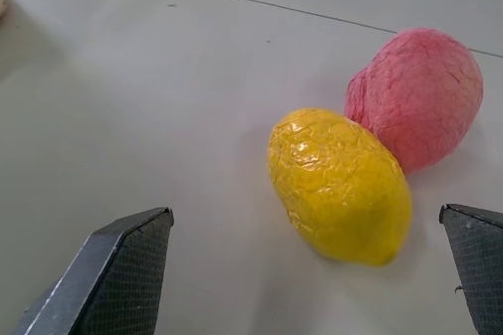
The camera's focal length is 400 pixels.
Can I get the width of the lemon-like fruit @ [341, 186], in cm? 4.4 centimeters
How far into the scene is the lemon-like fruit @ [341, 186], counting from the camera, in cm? 13.2 centimeters
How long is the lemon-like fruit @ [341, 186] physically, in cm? 6.6 centimeters
